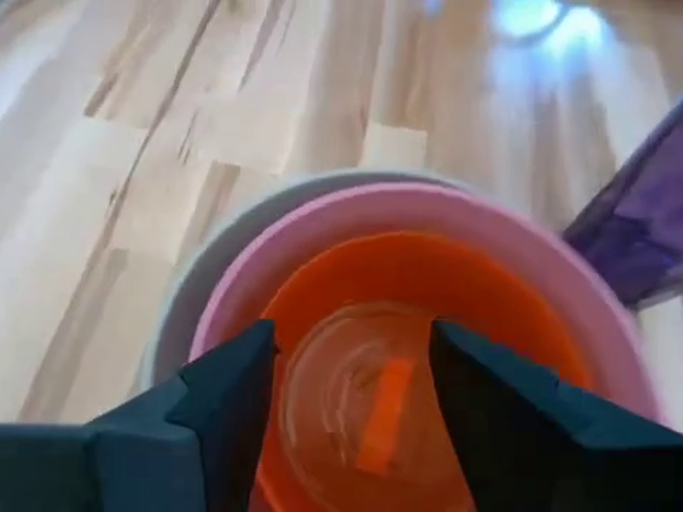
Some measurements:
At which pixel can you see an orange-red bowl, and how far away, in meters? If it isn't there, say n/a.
column 421, row 306, 0.20 meters
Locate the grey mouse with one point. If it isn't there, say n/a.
n/a
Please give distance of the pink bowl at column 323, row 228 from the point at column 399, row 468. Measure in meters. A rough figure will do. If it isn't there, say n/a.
The estimated distance from the point at column 399, row 468 to the pink bowl at column 323, row 228 is 0.10 meters.
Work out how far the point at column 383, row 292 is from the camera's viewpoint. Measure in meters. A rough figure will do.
The distance between the camera and the point at column 383, row 292 comes out to 0.20 meters.
